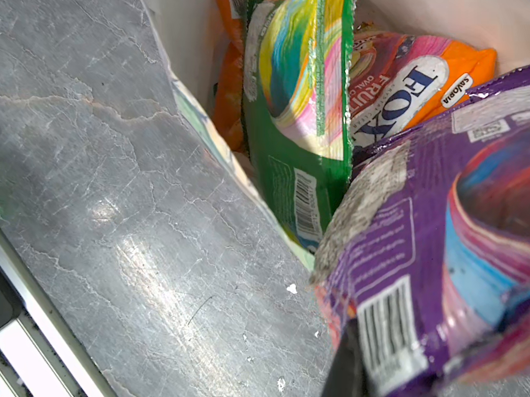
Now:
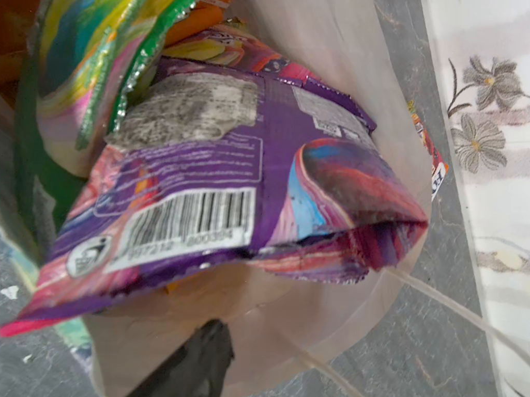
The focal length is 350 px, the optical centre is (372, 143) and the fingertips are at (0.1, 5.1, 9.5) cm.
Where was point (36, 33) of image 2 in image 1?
[255, 83]
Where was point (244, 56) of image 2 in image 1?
[377, 54]
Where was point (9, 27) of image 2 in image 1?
[230, 103]
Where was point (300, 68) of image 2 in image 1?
[426, 39]
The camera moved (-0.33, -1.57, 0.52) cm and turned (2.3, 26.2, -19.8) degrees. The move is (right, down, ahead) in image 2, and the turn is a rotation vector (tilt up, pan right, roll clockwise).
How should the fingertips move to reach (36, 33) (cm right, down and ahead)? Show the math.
Match in image 1: (255, 83)
Lens distortion: small, but non-square pixels can throw off triangulation
Depth ≈ 14.6 cm
Right of the camera ≈ -14.1 cm
Down from the camera ≈ -4.3 cm
From the fingertips = (right, down, depth) - fingertips = (-14.1, -4.3, 14.6) - (0.1, 5.1, 9.5) = (-14.2, -9.4, 5.1) cm
Would closing now pinch that exact spot? no
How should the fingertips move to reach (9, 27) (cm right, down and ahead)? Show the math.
Match in image 1: (230, 103)
Lens distortion: small, but non-square pixels can throw off triangulation
Depth ≈ 19.4 cm
Right of the camera ≈ -20.2 cm
Down from the camera ≈ -6.0 cm
From the fingertips = (right, down, depth) - fingertips = (-20.2, -6.0, 19.4) - (0.1, 5.1, 9.5) = (-20.3, -11.1, 9.9) cm
Would closing now pinch that exact spot? no
